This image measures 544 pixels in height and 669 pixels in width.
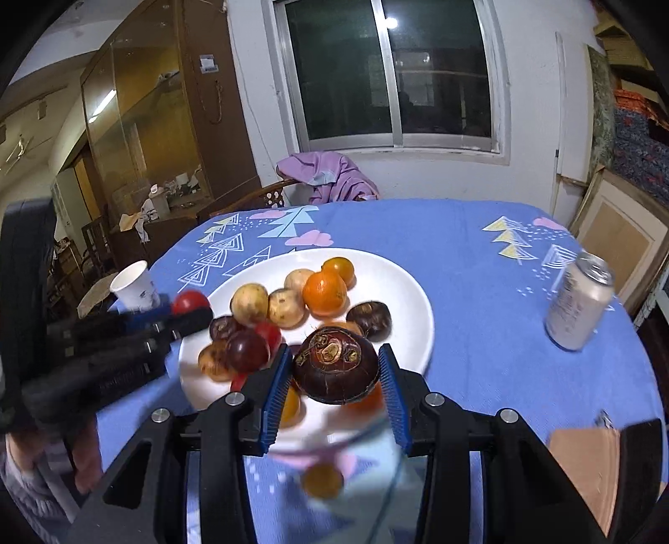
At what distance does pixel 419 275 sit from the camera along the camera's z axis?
1.056 ft

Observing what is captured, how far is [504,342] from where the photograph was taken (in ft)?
0.72

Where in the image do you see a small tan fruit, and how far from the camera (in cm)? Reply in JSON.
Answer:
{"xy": [321, 480], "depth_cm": 13.6}

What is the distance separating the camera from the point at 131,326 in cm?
14.3

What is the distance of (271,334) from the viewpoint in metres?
0.24

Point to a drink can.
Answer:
(579, 306)

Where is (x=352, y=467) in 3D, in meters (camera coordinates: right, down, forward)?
(0.012, 0.137, 0.159)

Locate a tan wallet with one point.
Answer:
(586, 464)

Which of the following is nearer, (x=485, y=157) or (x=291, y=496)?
(x=291, y=496)

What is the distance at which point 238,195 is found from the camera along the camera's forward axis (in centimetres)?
122.4

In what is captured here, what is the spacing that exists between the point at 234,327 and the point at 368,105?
4.467ft

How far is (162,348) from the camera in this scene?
0.369 ft

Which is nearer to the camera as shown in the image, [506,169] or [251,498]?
[251,498]

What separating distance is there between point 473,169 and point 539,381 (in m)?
1.21

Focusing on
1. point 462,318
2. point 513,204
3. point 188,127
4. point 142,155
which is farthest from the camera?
point 142,155

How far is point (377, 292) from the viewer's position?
0.953ft

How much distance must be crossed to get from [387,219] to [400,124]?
1.01 meters

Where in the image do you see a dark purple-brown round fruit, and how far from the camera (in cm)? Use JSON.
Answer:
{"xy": [335, 363], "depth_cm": 11.0}

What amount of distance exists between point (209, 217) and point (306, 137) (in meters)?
0.75

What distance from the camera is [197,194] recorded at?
119.4cm

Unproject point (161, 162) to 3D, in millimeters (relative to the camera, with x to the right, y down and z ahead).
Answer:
(-1108, -775, 1215)
